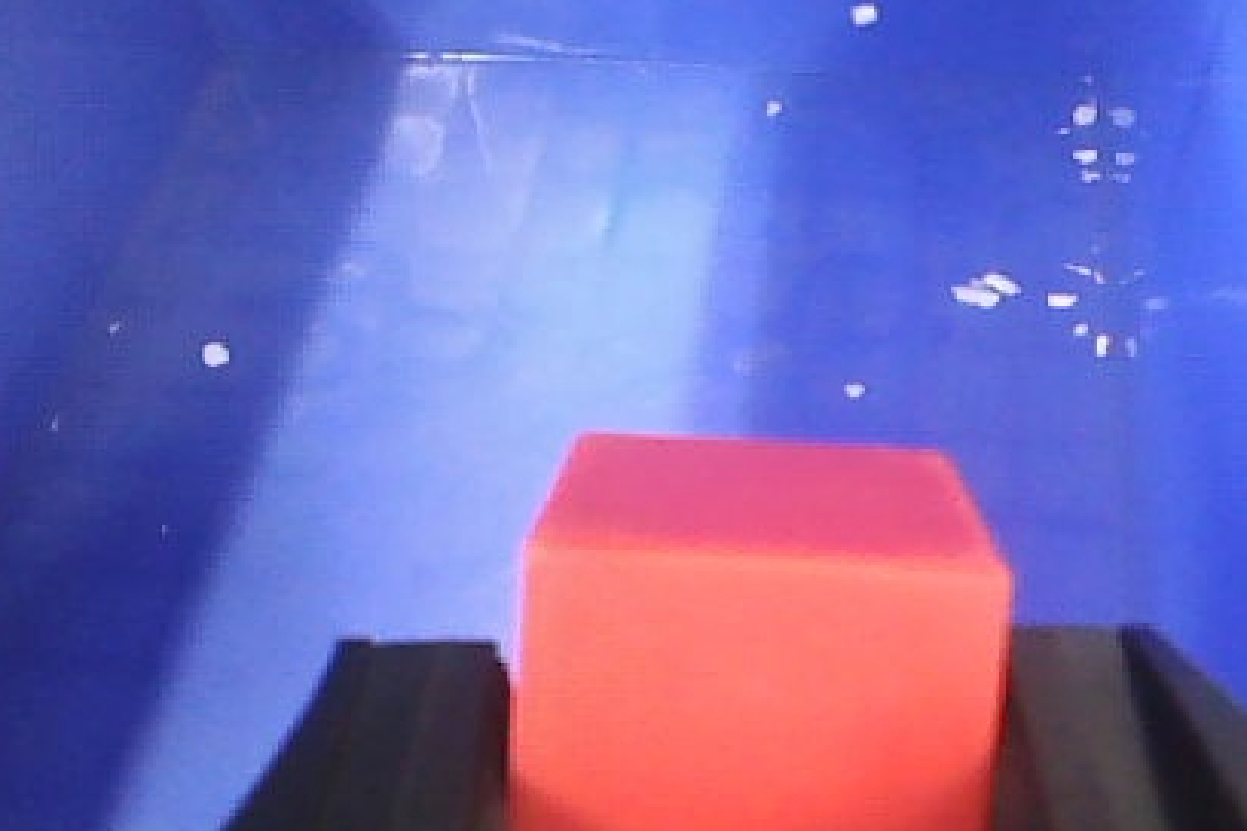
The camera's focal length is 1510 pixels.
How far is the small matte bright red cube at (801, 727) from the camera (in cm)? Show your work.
Actual size ≈ 3.3 cm
Opposite edges: (511, 709), (993, 740)
Size in pixels = √((993 - 511)² + (740 - 709)²) = 483 px
Distance from the camera = focal length × actual size / size in pixels = 1510 × 3.3 / 483 = 10.3 cm
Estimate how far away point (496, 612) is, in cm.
39.3
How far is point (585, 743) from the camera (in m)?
0.105
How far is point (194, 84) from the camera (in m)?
0.525
